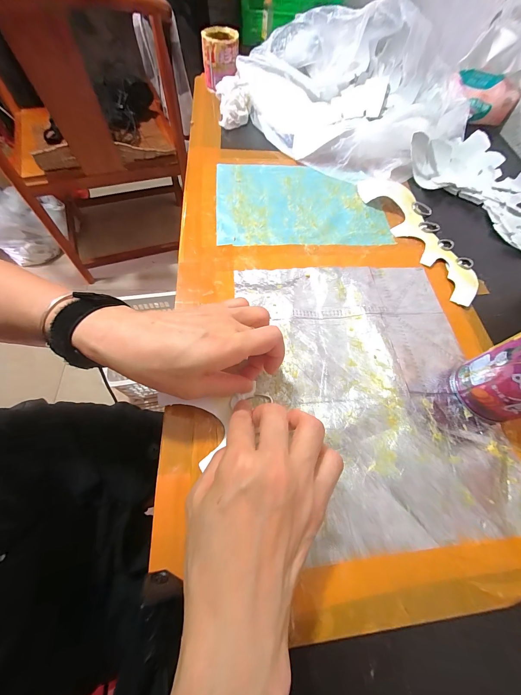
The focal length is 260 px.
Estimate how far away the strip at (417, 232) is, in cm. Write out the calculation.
Opposite edges: (369, 178), (474, 299)
Real size ≈ 21.8 cm
Size in the image = sqrt((474 - 369)^2 + (299 - 178)^2) = 160 px
Depth = focal length * real size / size in the image = 260 * 21.8 / 160 = 35.4 cm
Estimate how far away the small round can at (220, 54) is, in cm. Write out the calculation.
Opposite edges: (215, 26), (215, 91)
Real size ≈ 12.0 cm
Size in the image = 91 - 26 = 65 px
Depth = focal length * real size / size in the image = 260 * 12.0 / 65 = 48.0 cm
